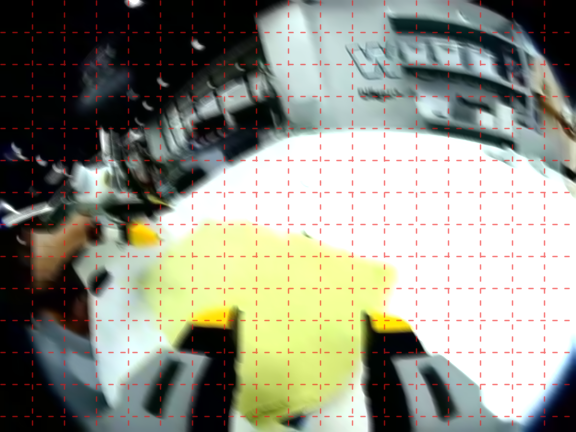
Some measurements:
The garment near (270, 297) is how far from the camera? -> About 7.6 inches from the camera.
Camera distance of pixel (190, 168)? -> Close to 90.3 inches.
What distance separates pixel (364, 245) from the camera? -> It's about 9.0 inches away.
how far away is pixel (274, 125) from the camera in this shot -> Pixel (274, 125) sits about 91.1 inches away.
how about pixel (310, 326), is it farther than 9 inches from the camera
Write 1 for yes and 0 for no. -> 0
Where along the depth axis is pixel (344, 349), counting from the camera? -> It's about 5.2 inches away.
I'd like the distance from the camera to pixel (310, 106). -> Depth: 71.8 inches.
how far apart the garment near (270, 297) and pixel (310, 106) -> I get 84.9 inches.
